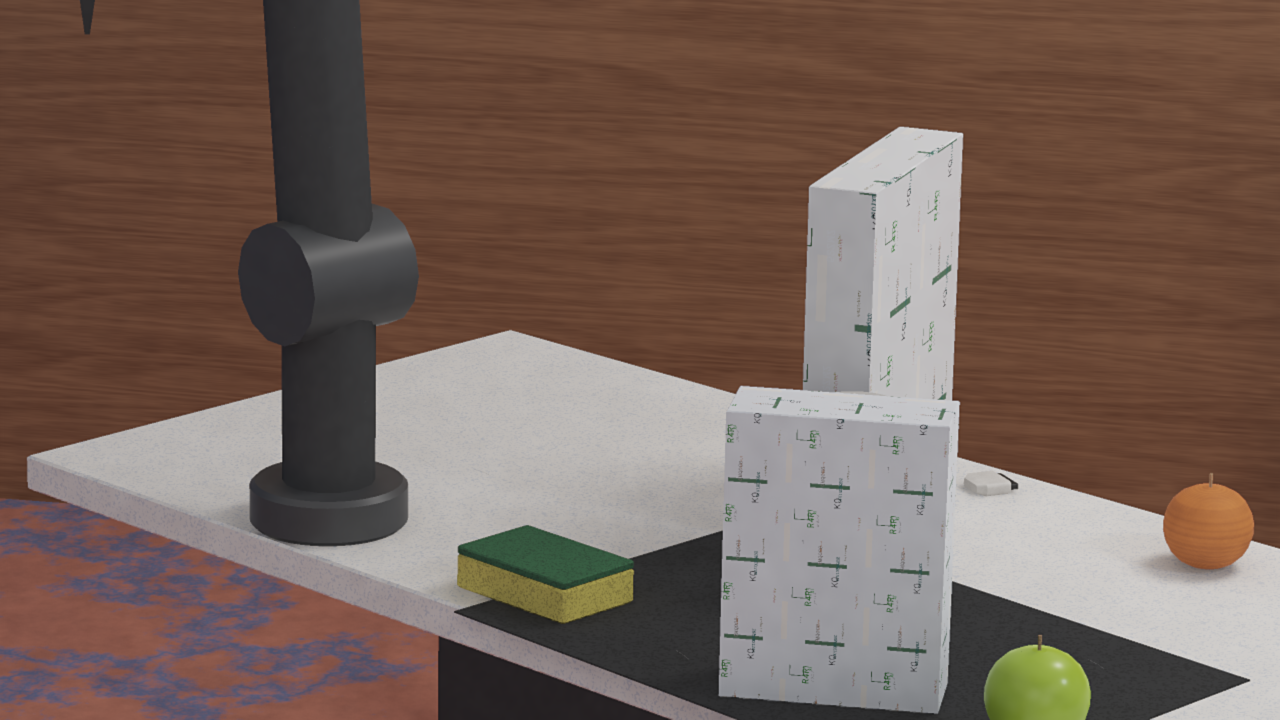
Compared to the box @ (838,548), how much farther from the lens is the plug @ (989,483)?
1.6 ft
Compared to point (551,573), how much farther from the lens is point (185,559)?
9.1 ft
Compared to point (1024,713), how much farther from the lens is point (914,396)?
1.5 ft
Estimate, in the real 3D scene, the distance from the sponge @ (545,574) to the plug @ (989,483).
1.5 ft
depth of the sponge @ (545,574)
9.6 ft
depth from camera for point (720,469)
10.8 ft
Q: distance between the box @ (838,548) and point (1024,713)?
0.6 ft
